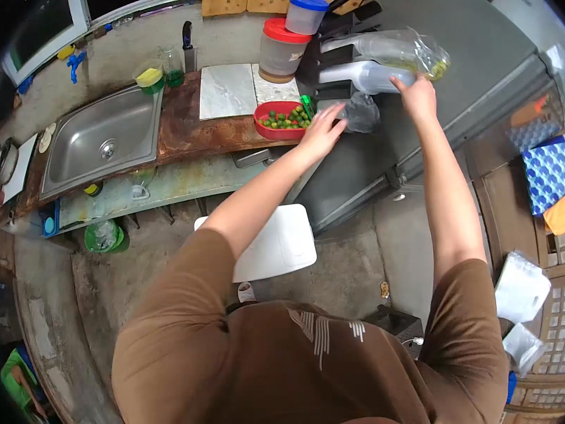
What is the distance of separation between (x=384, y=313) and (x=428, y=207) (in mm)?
1748

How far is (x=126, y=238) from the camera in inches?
52.90

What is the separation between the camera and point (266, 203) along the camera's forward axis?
1.259ft

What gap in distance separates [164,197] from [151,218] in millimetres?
648

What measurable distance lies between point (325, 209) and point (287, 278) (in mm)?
618

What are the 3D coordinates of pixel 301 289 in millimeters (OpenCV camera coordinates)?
(135, 551, 1480)

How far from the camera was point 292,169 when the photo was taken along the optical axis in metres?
0.41

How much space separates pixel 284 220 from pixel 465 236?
0.95 metres

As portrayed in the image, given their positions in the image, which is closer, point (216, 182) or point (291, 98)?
point (291, 98)

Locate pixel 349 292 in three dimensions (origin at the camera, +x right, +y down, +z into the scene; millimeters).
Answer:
(518, 625, 1562)

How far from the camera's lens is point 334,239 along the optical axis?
5.411 feet

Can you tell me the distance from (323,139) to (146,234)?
5.034ft

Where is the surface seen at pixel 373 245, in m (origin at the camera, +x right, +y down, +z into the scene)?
(0.764, 0.280, 1.708)

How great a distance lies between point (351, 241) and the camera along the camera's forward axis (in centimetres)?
166.4

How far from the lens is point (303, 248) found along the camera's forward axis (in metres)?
1.12

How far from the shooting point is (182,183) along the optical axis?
3.097 feet

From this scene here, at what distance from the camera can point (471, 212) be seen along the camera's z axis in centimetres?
23.8

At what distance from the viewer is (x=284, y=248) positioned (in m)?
1.11

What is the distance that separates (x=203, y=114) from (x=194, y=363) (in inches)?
27.12
